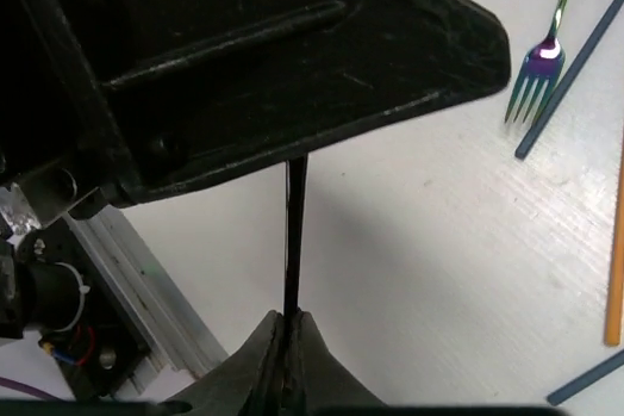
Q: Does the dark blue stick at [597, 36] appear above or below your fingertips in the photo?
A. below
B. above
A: B
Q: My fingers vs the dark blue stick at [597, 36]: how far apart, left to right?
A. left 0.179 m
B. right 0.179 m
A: B
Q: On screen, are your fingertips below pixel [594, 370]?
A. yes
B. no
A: B
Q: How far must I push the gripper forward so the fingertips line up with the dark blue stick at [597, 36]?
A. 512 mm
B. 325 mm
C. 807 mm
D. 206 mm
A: D
